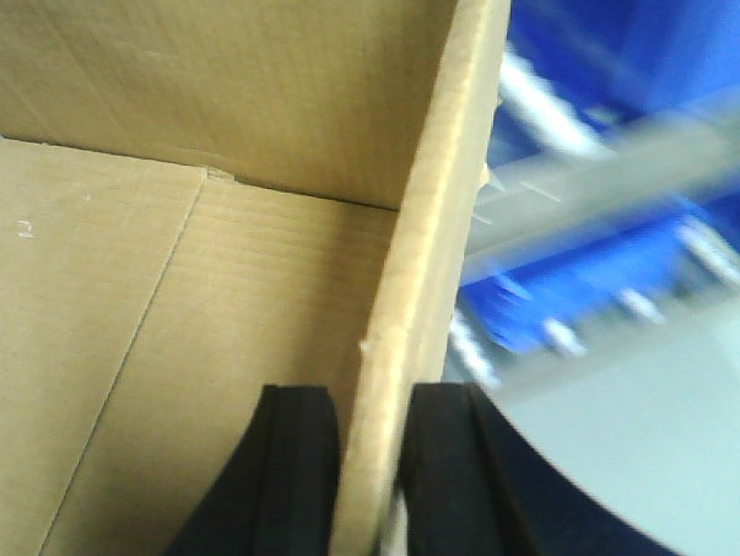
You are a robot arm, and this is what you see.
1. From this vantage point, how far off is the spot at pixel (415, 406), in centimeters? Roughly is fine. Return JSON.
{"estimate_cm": 10}
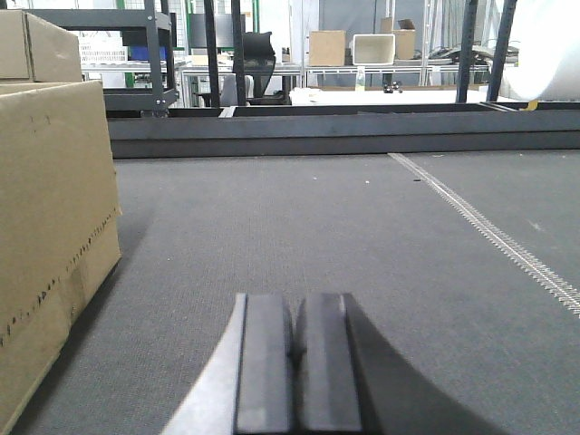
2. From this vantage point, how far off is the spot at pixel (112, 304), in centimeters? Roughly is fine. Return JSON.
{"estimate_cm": 42}
